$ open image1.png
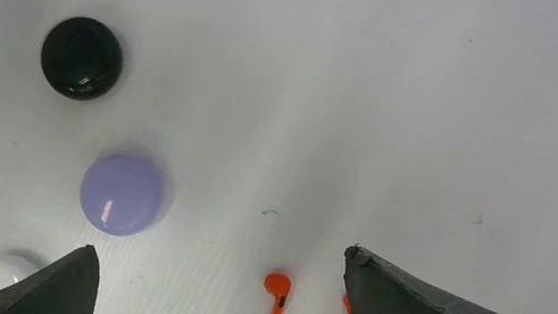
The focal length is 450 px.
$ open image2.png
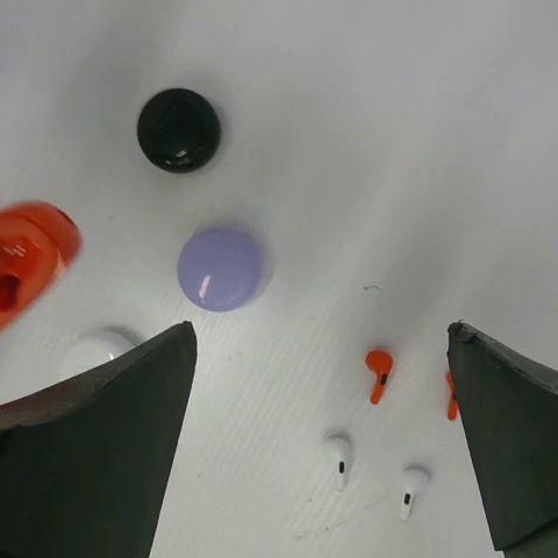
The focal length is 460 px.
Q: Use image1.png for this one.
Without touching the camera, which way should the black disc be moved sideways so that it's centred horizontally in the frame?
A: right
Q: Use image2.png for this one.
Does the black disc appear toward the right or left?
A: left
